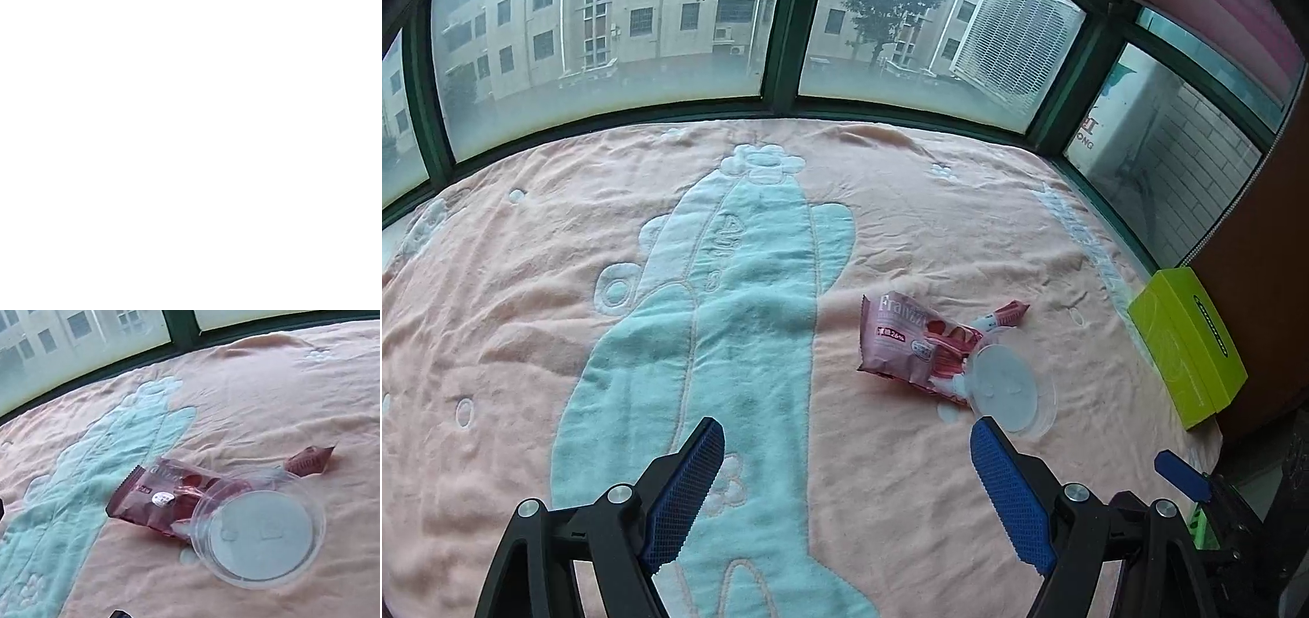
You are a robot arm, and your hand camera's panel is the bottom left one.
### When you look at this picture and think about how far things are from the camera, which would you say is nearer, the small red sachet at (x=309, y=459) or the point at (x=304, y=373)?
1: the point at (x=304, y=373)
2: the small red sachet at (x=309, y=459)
2

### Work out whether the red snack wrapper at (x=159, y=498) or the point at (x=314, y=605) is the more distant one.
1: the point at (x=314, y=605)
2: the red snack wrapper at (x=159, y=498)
2

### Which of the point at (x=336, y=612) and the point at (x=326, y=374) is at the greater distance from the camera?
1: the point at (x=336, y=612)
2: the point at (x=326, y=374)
2

